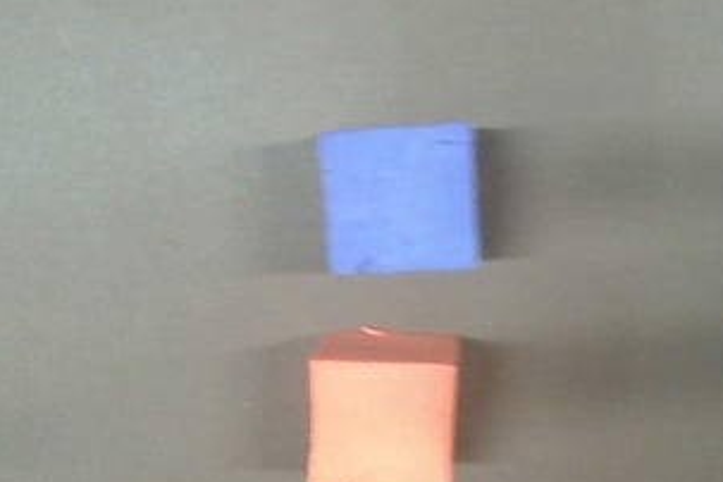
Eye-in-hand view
Estimate the purple-blue cube at (x=402, y=184)'s real width, not how big it looks in the image.
Around 0.062 m
Roughly how far is the purple-blue cube at (x=402, y=184) from the small matte orange foam cube at (x=380, y=382) in the actual scene?
Around 0.085 m
What depth would a depth sensor at the camera report for the purple-blue cube at (x=402, y=184)?
Around 0.376 m
